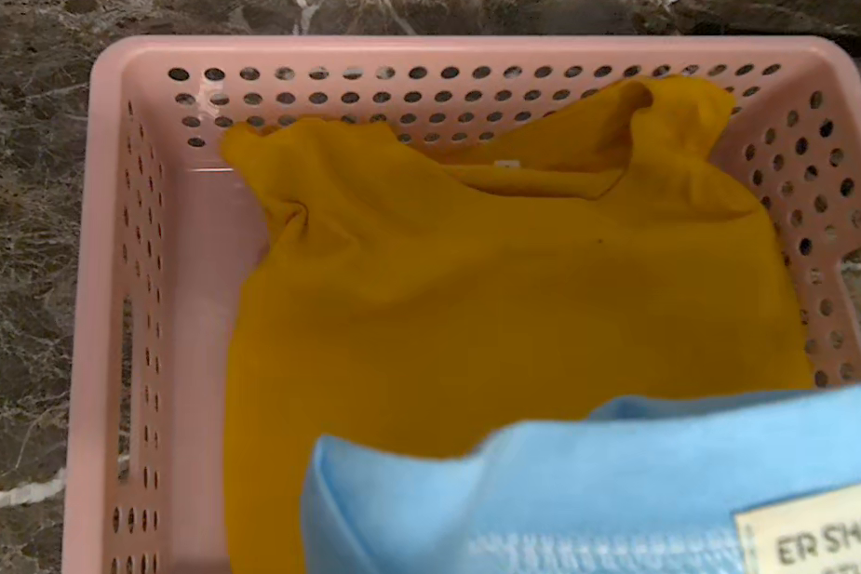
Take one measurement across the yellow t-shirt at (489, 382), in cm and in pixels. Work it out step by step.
Actual size ≈ 27.8 cm
Opposite edges: (225, 429), (803, 328)
Apparent size = √((803 − 225)² + (429 − 328)²) = 587 px
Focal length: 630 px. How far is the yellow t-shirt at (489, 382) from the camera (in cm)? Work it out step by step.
Distance = focal length × actual size / apparent size = 630 × 27.8 / 587 = 29.8 cm
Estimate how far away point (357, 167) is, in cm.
28.9
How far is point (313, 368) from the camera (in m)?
0.28
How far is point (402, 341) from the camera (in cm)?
28.4
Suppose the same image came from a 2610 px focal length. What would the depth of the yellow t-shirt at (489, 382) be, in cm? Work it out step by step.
Distance = focal length × actual size / apparent size = 2610 × 27.8 / 587 = 123.6 cm
